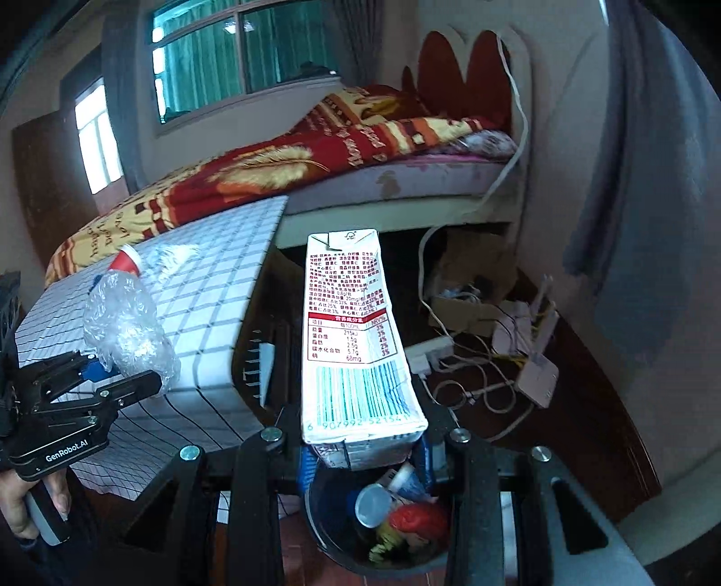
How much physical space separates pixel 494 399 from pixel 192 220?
911 mm

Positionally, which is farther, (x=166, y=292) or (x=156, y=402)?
(x=166, y=292)

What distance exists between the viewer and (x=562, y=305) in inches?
26.94

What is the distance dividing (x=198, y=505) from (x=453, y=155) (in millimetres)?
836

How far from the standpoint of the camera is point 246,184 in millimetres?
600

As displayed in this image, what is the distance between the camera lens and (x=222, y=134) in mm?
1583

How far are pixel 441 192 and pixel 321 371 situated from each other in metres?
0.753

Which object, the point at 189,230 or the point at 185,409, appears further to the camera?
the point at 189,230

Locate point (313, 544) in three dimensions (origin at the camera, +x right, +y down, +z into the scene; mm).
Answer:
(-99, 466, 399)

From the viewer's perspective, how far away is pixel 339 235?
0.138m

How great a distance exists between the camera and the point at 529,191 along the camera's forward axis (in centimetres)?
72.0

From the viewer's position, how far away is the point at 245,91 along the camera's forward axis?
1455 mm

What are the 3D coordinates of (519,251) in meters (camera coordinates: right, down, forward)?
(0.558, -0.212, 0.862)

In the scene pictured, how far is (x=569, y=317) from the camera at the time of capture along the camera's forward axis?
65.5 centimetres

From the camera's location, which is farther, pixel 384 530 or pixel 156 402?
pixel 384 530

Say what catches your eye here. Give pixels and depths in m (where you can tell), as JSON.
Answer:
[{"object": "bin", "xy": [334, 541]}, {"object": "milk carton", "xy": [358, 342], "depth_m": 0.097}]

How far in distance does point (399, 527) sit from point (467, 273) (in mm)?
807

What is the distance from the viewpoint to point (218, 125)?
5.054ft
